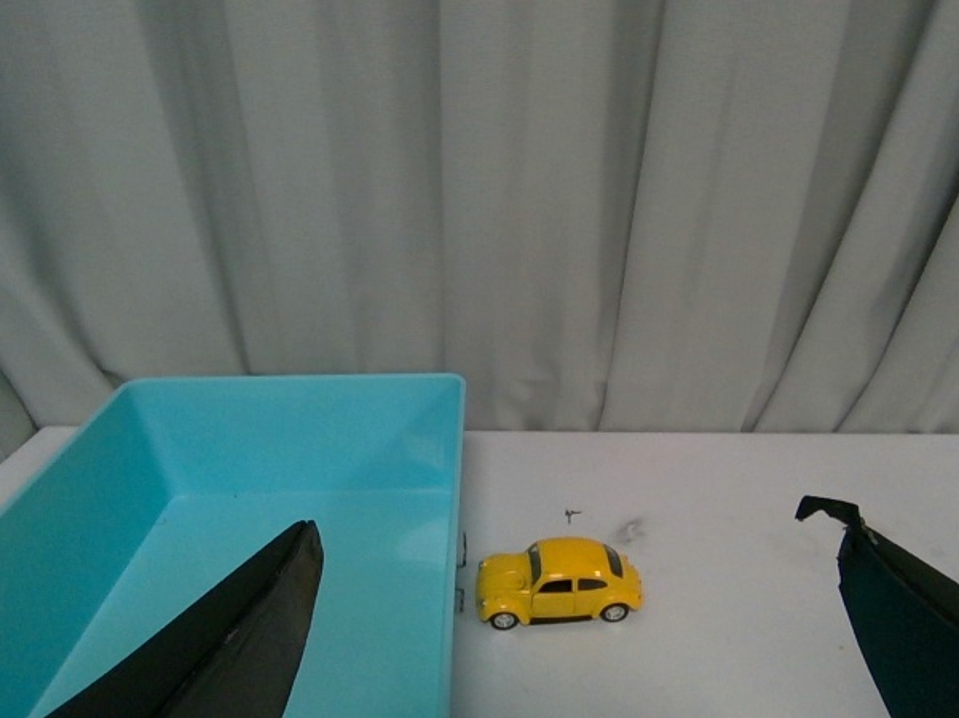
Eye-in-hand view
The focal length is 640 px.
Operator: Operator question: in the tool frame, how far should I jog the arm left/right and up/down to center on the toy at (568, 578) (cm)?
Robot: Go 2.7 cm to the right and 22.0 cm down.
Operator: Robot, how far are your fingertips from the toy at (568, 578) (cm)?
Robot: The toy at (568, 578) is 29.9 cm away.
